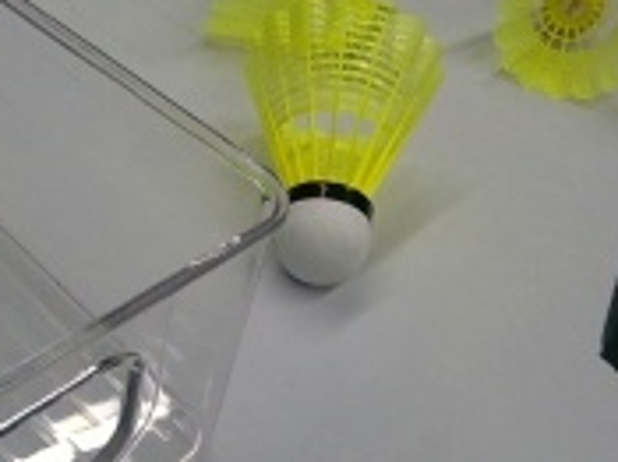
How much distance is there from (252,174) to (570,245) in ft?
0.57

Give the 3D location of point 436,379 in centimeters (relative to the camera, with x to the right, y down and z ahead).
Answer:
(3.3, 4.0, 21.2)

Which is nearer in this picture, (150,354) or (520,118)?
(150,354)

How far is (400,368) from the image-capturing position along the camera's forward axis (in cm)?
21.1

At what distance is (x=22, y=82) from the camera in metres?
0.17

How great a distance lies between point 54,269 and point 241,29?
14.0 centimetres

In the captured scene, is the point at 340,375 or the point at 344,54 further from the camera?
the point at 344,54

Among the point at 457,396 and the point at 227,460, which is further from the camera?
the point at 457,396

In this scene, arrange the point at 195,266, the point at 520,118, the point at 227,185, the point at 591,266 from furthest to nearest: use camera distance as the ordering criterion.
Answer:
the point at 520,118, the point at 591,266, the point at 227,185, the point at 195,266

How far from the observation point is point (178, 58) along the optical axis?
302 mm

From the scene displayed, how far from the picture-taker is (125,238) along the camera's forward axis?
0.726ft

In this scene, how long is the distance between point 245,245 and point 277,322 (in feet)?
0.32

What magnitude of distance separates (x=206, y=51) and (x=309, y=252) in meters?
0.13

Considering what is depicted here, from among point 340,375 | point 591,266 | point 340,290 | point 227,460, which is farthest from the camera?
point 591,266

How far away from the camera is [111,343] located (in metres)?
0.11

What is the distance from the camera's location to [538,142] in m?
0.32

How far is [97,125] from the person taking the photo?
0.15 metres

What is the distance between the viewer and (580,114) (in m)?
0.34

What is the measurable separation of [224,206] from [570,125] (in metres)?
0.23

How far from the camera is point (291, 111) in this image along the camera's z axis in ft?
0.76

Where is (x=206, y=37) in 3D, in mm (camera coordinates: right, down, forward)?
(-44, -81, 320)

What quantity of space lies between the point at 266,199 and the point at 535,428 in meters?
0.12

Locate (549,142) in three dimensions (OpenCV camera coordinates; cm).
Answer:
(9.2, -3.4, 31.9)
